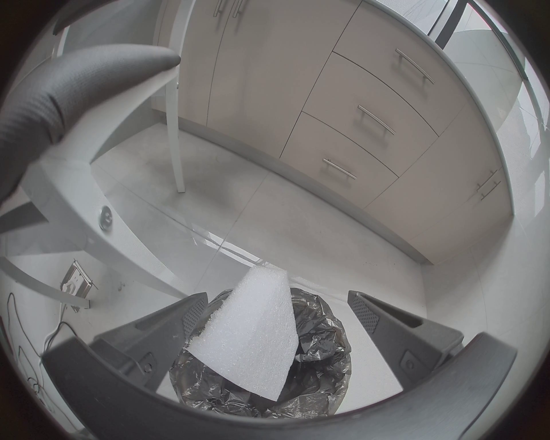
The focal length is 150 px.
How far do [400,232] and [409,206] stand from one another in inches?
7.08

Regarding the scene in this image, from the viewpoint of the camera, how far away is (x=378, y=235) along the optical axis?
78.3cm

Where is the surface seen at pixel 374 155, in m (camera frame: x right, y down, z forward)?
(0.364, -0.237, 0.452)

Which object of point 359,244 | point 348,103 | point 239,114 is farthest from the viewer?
point 359,244

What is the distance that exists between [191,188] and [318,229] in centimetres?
54.5

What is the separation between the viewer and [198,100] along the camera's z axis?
0.489 meters

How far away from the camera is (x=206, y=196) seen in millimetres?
521

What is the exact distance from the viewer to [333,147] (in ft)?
1.624

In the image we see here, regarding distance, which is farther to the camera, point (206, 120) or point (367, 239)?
point (367, 239)

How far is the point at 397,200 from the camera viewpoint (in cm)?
53.2

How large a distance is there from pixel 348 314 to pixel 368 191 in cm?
49.7

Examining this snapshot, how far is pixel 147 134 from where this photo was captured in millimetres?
583

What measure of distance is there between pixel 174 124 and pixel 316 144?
18.34 inches

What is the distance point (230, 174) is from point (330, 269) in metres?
0.575

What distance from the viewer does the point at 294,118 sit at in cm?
46.4

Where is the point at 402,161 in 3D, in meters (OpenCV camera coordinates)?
(0.467, -0.219, 0.418)

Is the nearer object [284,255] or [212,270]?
[212,270]

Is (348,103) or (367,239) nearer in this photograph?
(348,103)

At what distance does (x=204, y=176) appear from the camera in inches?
22.42

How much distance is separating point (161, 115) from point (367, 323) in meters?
1.144

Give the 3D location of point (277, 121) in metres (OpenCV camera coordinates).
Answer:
(0.010, -0.370, 0.490)

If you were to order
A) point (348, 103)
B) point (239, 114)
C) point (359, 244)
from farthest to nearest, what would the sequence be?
point (359, 244) → point (239, 114) → point (348, 103)

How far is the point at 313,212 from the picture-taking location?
2.211 ft
